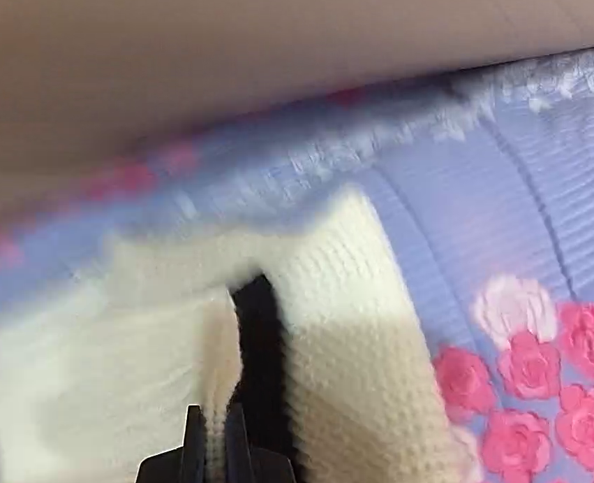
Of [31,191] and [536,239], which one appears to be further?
[31,191]

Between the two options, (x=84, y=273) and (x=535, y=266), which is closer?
(x=535, y=266)

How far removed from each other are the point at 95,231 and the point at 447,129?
10.64 inches

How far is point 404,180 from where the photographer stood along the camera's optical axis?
0.244 meters

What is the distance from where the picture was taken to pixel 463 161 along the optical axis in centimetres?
24.0

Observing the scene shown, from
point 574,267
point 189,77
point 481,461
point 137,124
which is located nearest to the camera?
point 481,461

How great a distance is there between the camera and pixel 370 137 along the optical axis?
11.33 inches

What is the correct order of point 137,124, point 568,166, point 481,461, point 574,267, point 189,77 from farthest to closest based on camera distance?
point 137,124 > point 189,77 > point 568,166 > point 574,267 > point 481,461

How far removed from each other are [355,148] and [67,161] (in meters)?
0.238

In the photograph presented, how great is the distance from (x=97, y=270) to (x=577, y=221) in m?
0.292

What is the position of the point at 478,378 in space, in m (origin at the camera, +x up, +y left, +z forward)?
(-0.054, -0.080, 0.168)

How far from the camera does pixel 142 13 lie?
0.192 metres

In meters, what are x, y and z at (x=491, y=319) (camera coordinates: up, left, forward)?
(-0.032, -0.090, 0.182)

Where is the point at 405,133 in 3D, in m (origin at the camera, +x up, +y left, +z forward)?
(0.072, -0.073, 0.275)

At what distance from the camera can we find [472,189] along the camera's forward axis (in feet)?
0.743

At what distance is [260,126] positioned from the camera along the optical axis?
0.340 m

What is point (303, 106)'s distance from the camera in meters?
0.344

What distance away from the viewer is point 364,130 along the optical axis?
0.974ft

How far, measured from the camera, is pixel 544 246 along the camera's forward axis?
0.639 ft

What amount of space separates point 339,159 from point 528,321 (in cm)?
15.6

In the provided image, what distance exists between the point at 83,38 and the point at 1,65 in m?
0.056

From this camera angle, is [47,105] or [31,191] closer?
[47,105]

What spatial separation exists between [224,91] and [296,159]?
0.220 feet
